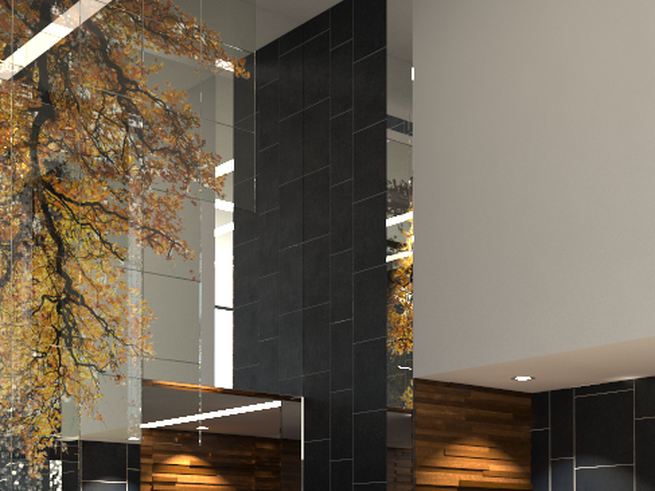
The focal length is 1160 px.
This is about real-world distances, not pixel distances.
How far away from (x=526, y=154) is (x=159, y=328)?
2.74m

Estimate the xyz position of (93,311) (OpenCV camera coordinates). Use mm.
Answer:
(-1507, 428, 7666)

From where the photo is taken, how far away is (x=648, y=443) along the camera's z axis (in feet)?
27.7

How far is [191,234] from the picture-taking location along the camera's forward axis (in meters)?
8.27

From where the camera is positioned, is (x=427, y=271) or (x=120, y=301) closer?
(x=120, y=301)

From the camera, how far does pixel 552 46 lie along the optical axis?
8.19m

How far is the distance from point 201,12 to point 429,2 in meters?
1.73

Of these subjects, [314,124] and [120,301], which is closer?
[120,301]

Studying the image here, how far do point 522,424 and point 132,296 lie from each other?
11.1 feet

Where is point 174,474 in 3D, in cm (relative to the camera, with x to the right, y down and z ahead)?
(-163, 237, 1213)

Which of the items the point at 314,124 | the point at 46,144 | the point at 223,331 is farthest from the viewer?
the point at 314,124

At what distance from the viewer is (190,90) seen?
8515mm

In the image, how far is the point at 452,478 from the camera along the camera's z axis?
8738mm

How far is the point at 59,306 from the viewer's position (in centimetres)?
753

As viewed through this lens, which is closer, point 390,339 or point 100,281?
point 100,281

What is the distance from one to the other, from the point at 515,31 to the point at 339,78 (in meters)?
1.94

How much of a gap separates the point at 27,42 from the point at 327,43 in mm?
3069

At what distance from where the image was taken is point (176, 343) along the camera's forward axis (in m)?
8.00

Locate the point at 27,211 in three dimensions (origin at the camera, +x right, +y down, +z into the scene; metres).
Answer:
(-1.86, -0.18, 7.54)

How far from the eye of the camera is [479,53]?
874 cm

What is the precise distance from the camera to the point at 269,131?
1008 cm

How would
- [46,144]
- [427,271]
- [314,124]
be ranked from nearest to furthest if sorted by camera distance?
[46,144], [427,271], [314,124]

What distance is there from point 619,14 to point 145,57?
309 centimetres
